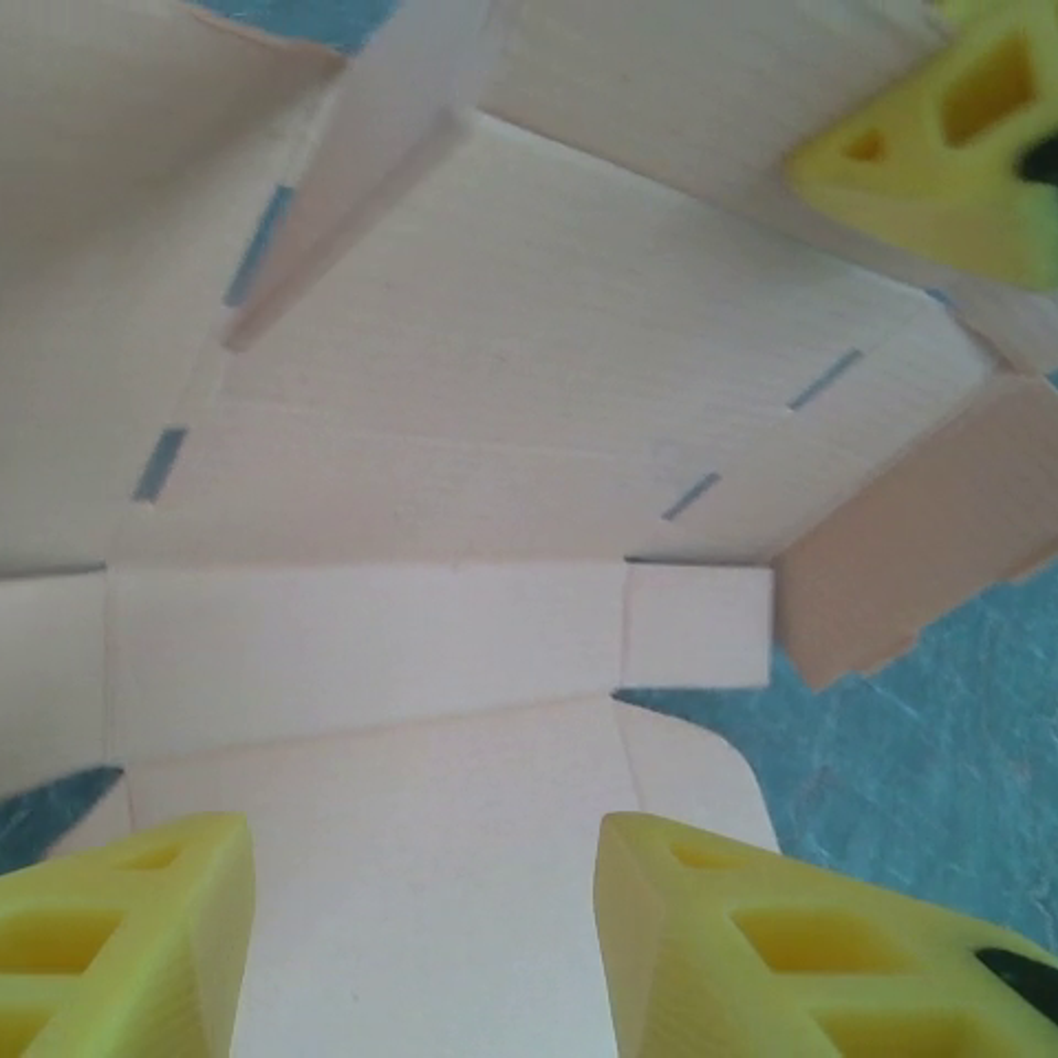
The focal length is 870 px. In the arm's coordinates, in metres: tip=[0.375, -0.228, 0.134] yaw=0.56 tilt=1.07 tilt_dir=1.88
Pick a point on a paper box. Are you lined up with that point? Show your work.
Paper box: at (294, 373)
Going straight down, the gripper lands at: (208, 964)
Gap right in the picture ≈ -0.017 m (measured in the arm's xy plane; from this camera angle, the point appears right of the landing spot)
Gap up in the picture ≈ 0.073 m
Picture right, in the arm's axes = (cos(yaw), sin(yaw)) = (cos(0.56), sin(0.56)) = (0.847, 0.531)
Picture up, in the arm's axes = (-sin(yaw), cos(yaw)) = (-0.531, 0.847)
Move = gap right × picture right + gap up × picture up = -0.017 × (0.847, 0.531) + 0.073 × (-0.531, 0.847) = (-0.053, 0.053) m
Target = tip + move = (0.375, -0.228) + (-0.053, 0.053) = (0.322, -0.175) m
Length of the move = √((-0.053)² + 0.053²) = 0.075 m
Lined up (within 0.02 m)? 0.075 ≥ 0.02, so no
